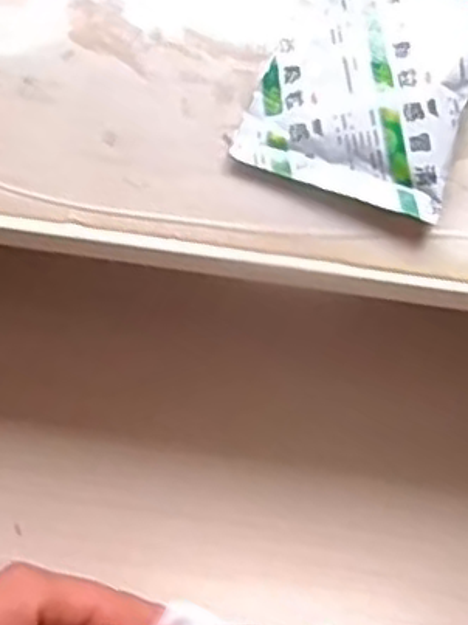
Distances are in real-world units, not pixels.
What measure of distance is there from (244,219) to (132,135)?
0.157ft

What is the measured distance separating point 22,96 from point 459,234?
153 mm

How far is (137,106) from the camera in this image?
0.978ft

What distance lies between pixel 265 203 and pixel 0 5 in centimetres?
11.9

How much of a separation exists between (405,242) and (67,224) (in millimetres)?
109

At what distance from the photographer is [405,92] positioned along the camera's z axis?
28.0cm

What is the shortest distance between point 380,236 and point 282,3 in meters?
0.089

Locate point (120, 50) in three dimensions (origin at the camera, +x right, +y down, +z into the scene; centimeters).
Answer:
(-3.9, -9.1, 30.3)

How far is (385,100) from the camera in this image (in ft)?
0.919

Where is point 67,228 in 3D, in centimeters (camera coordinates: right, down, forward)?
(-5.4, -2.8, 29.0)

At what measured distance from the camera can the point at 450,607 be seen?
1.156ft

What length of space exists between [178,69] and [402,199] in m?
0.089

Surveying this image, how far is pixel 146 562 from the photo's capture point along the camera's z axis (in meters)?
0.361

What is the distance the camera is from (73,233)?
0.953 feet

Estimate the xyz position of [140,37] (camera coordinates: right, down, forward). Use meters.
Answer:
(-0.032, -0.095, 0.303)

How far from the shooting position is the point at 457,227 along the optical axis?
0.281 metres

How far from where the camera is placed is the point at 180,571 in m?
0.361

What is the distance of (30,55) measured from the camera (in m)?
0.303
